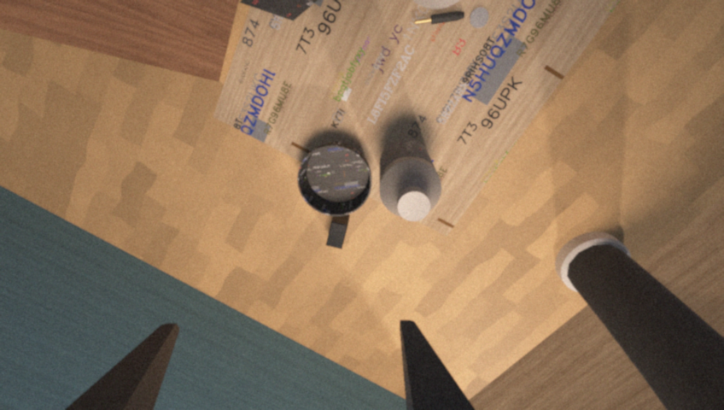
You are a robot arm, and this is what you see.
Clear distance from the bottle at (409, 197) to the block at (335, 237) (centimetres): 7.2
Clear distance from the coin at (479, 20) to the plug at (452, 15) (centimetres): 0.7
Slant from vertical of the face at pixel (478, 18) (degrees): 90
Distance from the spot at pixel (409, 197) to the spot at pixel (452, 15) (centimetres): 20.7
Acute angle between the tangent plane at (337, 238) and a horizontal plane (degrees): 0
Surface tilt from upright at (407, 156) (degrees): 1
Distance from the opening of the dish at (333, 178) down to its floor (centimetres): 3.3
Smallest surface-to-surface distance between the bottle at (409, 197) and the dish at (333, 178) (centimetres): 1.0
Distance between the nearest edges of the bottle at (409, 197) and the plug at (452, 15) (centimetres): 12.6
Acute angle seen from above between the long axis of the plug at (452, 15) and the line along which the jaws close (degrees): 7
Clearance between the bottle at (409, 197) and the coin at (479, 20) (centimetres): 13.7
